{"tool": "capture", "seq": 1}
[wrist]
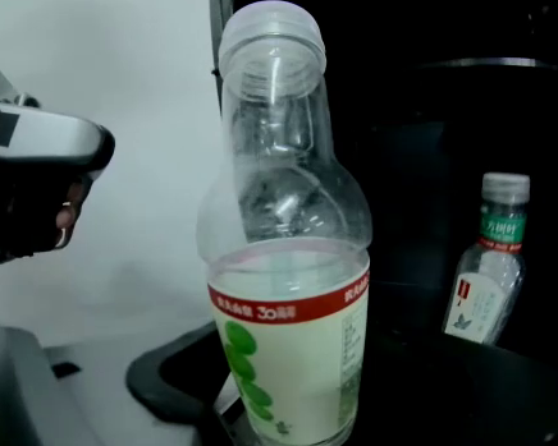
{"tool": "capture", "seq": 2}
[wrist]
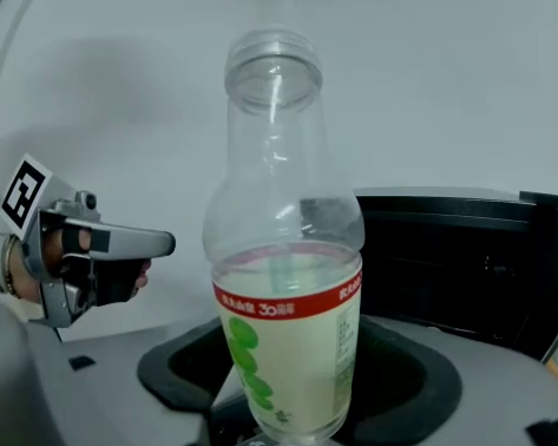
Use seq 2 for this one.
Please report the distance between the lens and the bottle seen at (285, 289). approx. 48 millimetres
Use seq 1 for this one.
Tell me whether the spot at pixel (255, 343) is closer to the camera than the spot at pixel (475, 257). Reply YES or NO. YES
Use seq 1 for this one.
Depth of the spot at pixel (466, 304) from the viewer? approx. 120 millimetres
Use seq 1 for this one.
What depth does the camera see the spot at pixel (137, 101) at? approx. 119 millimetres
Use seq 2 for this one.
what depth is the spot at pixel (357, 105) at approx. 488 millimetres
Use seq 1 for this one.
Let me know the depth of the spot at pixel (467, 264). approx. 125 millimetres
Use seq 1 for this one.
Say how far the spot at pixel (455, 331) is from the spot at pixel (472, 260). approx. 77 millimetres
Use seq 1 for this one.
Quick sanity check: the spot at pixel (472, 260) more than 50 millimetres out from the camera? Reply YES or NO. YES
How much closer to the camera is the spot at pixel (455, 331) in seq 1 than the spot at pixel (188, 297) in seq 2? 374 millimetres
